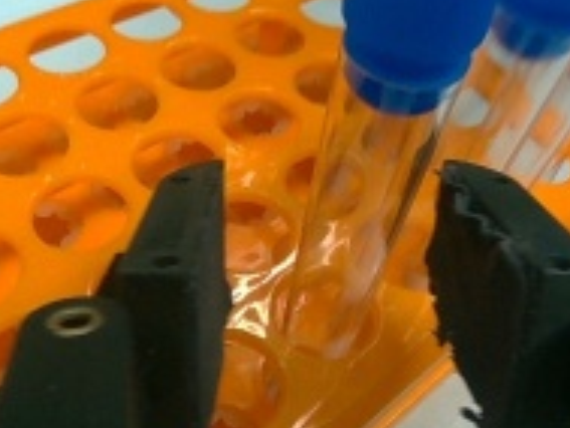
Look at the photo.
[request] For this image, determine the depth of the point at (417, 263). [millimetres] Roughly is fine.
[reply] 108 millimeters
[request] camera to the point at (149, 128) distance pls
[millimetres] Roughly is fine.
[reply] 140 millimeters
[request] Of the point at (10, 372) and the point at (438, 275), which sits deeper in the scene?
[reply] the point at (438, 275)
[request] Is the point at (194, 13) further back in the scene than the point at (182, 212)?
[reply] yes
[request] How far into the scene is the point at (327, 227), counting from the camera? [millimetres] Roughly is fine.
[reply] 91 millimeters
